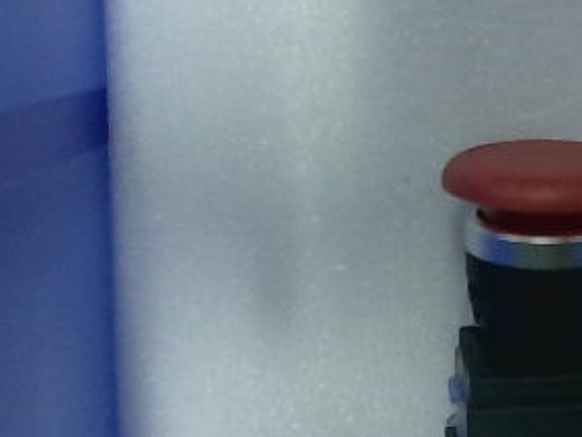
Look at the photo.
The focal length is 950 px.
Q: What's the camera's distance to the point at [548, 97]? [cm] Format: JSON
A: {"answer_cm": 18.9}
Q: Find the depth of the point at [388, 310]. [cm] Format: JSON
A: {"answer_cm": 20.3}
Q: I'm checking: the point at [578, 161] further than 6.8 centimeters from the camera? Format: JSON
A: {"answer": true}
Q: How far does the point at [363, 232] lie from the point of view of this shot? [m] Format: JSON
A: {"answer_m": 0.200}
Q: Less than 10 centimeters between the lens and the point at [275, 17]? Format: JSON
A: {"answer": false}
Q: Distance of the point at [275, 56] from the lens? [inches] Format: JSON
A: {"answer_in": 7.6}
